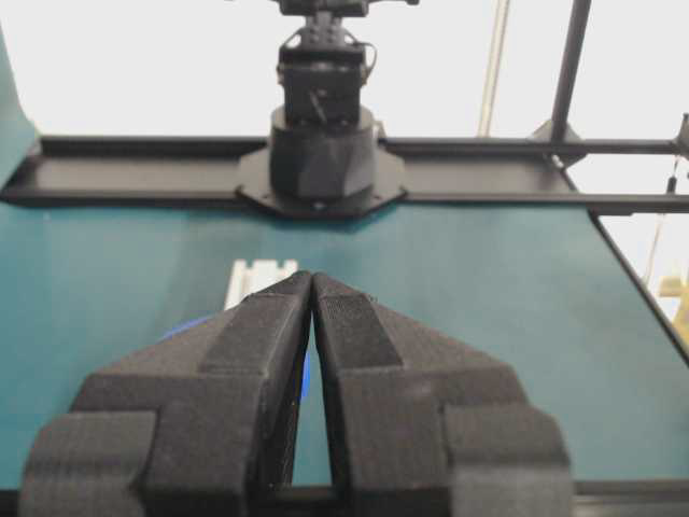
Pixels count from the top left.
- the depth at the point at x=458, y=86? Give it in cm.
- 110.5 cm
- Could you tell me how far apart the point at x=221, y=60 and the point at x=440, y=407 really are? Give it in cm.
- 104.4 cm
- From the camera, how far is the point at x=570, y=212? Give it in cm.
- 82.6 cm
